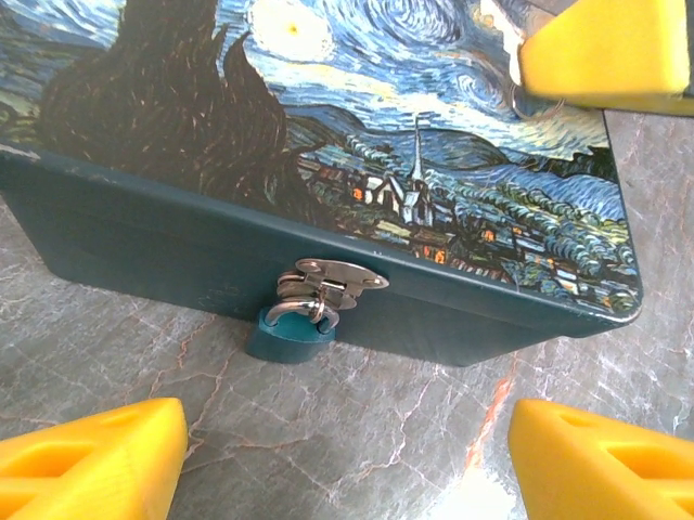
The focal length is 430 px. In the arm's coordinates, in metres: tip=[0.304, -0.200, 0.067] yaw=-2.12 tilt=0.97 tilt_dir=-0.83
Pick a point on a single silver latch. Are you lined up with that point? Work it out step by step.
Single silver latch: at (332, 281)
Going straight down, the gripper lands at: (285, 437)
Error right in the image ≈ -0.005 m, after correcting for the viewing angle (in raw pixels, the point is right of the landing spot)
Error up in the image ≈ 0.031 m
Image right, in the arm's axes = (cos(yaw), sin(yaw)) = (cos(-2.12), sin(-2.12)) = (-0.522, -0.853)
Image up, in the arm's axes = (-sin(yaw), cos(yaw)) = (0.853, -0.522)
Move = error right × image right + error up × image up = -0.005 × (-0.522, -0.853) + 0.031 × (0.853, -0.522) = (0.029, -0.012) m
New position = tip + move = (0.304, -0.200) + (0.029, -0.012) = (0.333, -0.212) m
Distance to move = √(0.029² + (-0.012)²) = 0.031 m
Lined up (within 0.02 m)? 0.031 ≥ 0.02, so no
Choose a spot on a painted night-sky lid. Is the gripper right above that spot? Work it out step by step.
Painted night-sky lid: at (358, 96)
Going straight down, the gripper lands at: (285, 437)
Error right in the image ≈ -0.005 m, after correcting for the viewing angle (in raw pixels, the point is right of the landing spot)
Error up in the image ≈ 0.077 m
Image right, in the arm's axes = (cos(yaw), sin(yaw)) = (cos(-2.12), sin(-2.12)) = (-0.522, -0.853)
Image up, in the arm's axes = (-sin(yaw), cos(yaw)) = (0.853, -0.522)
Move = error right × image right + error up × image up = -0.005 × (-0.522, -0.853) + 0.077 × (0.853, -0.522) = (0.068, -0.036) m
New position = tip + move = (0.304, -0.200) + (0.068, -0.036) = (0.372, -0.236) m
Distance to move = √(0.068² + (-0.036)²) = 0.077 m
Lined up (within 0.02 m)? 0.077 ≥ 0.02, so no
